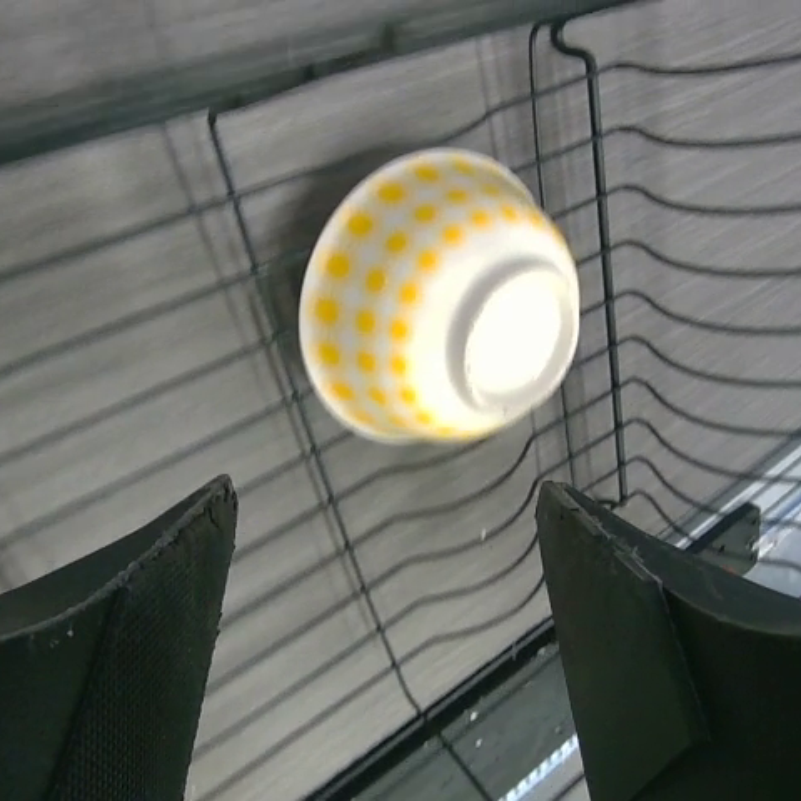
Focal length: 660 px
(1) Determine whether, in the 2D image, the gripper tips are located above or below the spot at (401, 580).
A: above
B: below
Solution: A: above
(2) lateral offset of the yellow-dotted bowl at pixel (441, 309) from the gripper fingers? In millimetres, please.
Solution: Right: 15 mm
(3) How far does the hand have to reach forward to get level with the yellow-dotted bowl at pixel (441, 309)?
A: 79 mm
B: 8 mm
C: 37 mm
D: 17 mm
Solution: A: 79 mm
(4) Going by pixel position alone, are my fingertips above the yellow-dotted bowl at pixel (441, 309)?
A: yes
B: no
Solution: B: no
